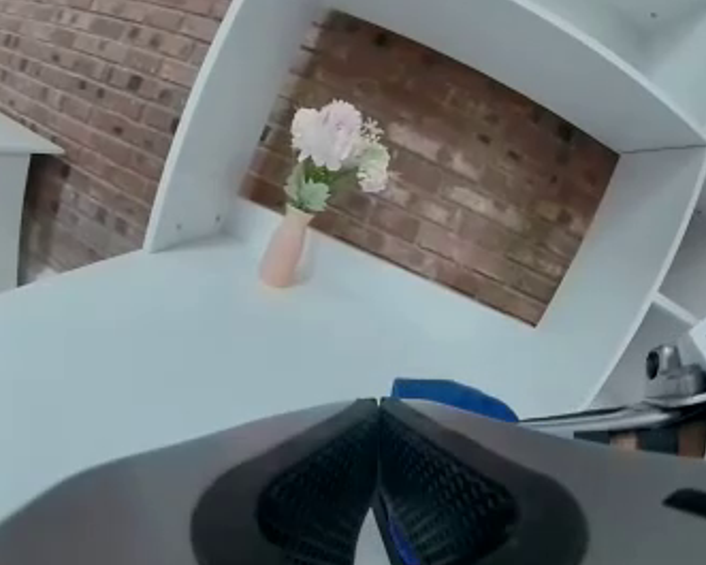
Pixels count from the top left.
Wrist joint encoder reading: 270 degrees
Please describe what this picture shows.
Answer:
The picture shows a gripper above a white surface with shelving, on which a pink vase of pale flowers stands before a brick wall, with a blue object partly visible behind the gripper.
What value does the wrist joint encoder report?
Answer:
The wrist joint encoder reports 270 degrees.
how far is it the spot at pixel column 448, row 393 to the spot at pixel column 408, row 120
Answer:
around 0.575 metres
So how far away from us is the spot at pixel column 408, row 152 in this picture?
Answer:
around 0.635 metres
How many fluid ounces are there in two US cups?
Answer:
16 fluid ounces
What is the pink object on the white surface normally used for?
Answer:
It is a vase, which is normally used for holding and displaying flowers.
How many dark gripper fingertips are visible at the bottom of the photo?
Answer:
Two fingertips
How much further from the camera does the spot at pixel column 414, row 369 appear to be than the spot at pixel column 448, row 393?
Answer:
around 0.243 metres
